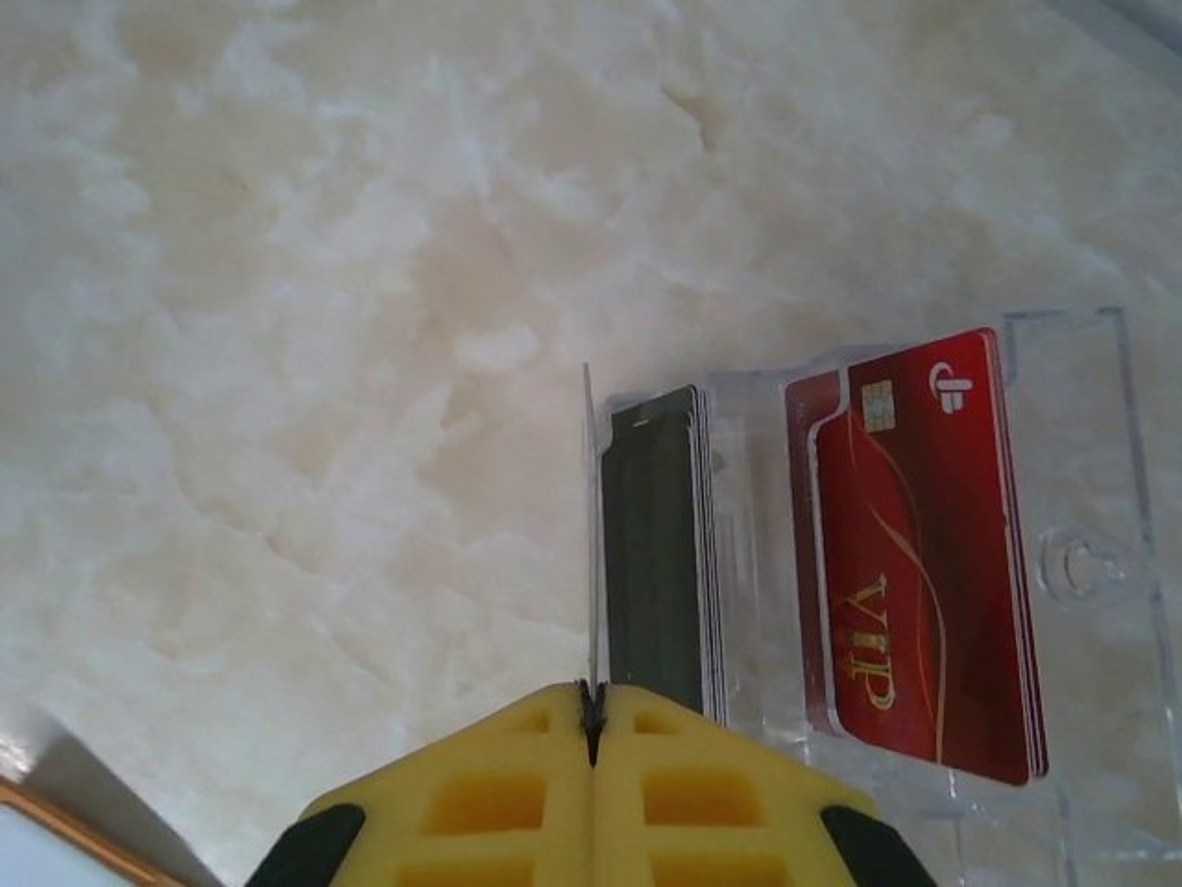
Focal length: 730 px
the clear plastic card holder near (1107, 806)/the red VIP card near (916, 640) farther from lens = the clear plastic card holder
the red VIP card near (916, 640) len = 8.4 cm
